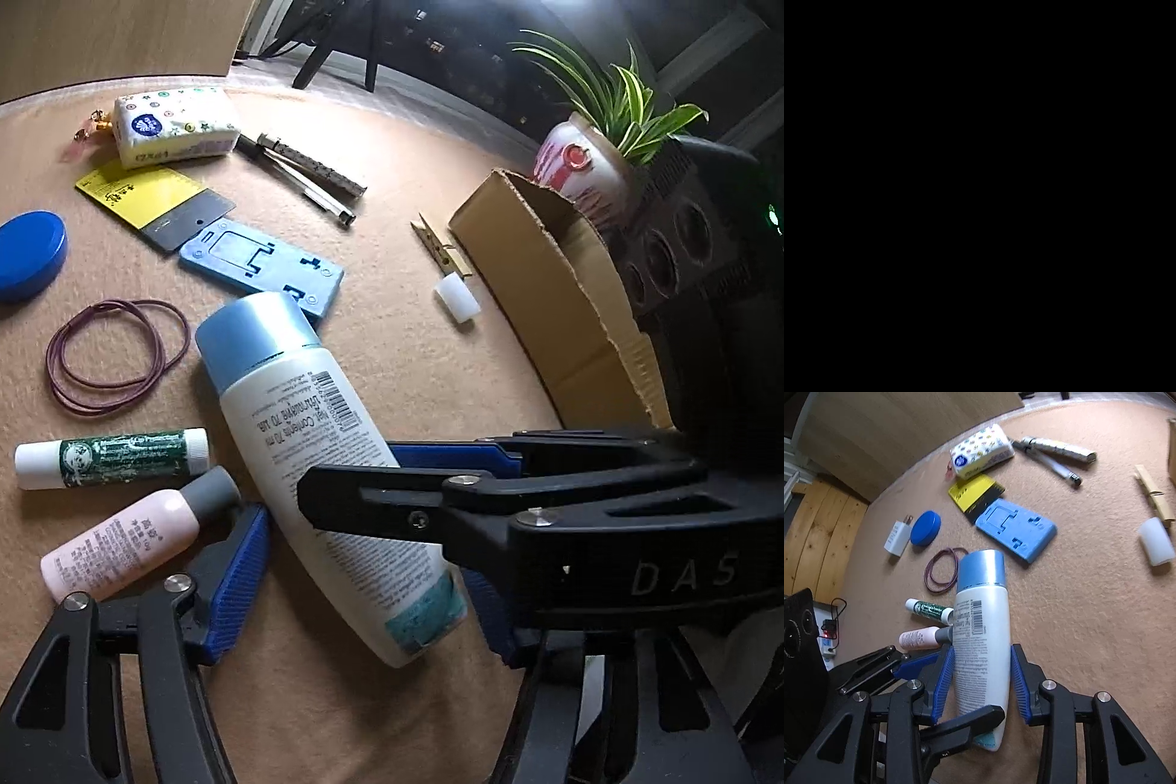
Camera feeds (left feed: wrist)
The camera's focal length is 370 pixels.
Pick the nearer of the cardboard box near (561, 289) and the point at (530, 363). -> The cardboard box near (561, 289).
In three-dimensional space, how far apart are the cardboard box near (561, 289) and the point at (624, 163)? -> Around 26.7 centimetres.
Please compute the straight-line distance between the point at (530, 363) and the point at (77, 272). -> Around 27.6 centimetres.
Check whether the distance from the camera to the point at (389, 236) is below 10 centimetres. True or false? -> False.
